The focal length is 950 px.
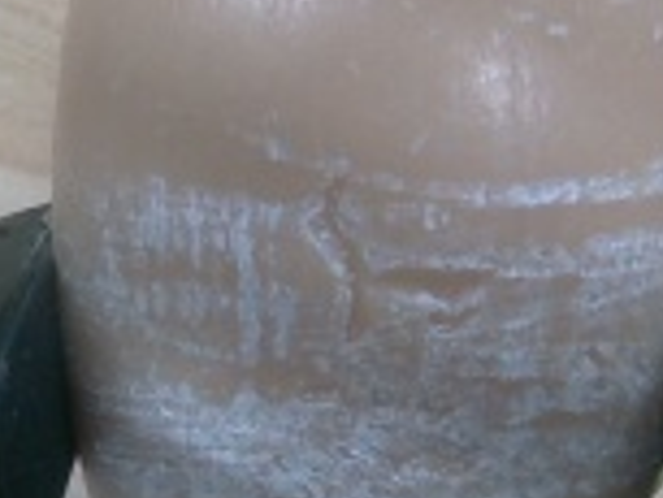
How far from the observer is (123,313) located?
7.6 centimetres

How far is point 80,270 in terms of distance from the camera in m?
0.08

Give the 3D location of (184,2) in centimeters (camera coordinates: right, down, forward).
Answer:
(-1.0, -1.7, 6.6)

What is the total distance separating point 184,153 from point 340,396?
0.02m

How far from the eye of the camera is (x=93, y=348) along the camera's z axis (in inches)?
3.17

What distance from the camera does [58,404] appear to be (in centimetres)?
8.4

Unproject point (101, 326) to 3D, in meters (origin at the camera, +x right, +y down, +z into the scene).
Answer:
(-0.019, 0.007, 0.079)

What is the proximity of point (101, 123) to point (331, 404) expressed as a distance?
2.8 centimetres

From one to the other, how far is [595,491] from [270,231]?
3.7 centimetres

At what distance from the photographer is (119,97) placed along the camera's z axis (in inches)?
2.75

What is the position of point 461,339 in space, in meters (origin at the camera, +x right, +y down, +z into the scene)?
(0.010, 0.007, 0.072)

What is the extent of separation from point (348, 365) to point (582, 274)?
0.75 inches

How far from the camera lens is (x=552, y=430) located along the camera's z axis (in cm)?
7.7

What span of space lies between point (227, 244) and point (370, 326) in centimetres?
1.2

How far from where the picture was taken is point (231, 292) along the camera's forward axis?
2.80 inches

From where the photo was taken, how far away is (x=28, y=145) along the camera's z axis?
0.15m

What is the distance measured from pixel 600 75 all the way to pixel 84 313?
0.05m

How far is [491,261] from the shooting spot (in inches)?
2.73
